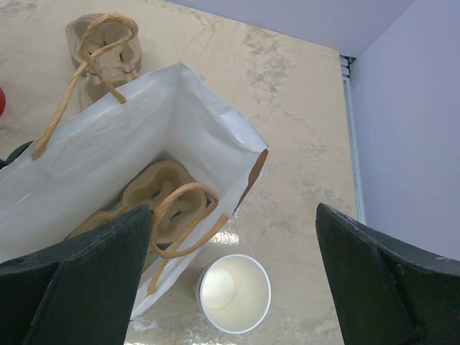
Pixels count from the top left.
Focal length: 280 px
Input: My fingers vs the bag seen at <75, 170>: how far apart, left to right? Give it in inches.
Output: 5.5 inches left.
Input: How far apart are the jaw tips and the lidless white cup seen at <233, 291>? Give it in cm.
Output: About 32.6 centimetres.
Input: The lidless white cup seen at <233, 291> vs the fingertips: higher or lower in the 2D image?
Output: Lower.
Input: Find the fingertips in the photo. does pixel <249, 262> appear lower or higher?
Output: Lower.
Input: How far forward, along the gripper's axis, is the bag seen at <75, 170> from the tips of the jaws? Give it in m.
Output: About 0.082 metres.
